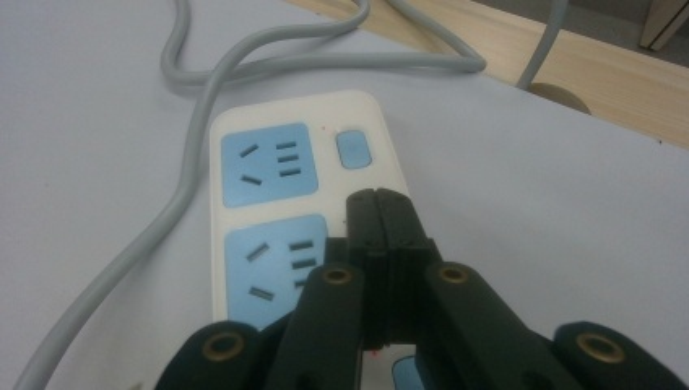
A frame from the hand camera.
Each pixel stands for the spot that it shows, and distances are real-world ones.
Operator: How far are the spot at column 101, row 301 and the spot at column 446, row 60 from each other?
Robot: Around 19.3 centimetres.
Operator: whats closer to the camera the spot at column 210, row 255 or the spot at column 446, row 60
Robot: The spot at column 210, row 255.
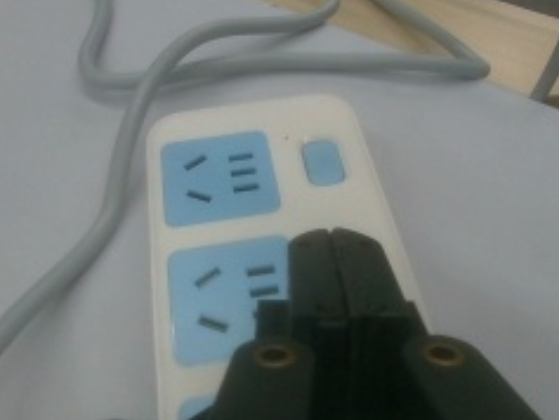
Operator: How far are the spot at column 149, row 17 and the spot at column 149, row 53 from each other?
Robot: Around 2.8 centimetres.
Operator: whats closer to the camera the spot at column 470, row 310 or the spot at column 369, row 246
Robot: The spot at column 369, row 246.
